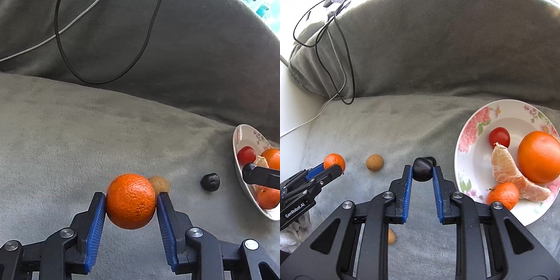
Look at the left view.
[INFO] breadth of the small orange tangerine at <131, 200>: 2.9 cm
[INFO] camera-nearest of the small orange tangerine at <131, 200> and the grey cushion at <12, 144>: The small orange tangerine
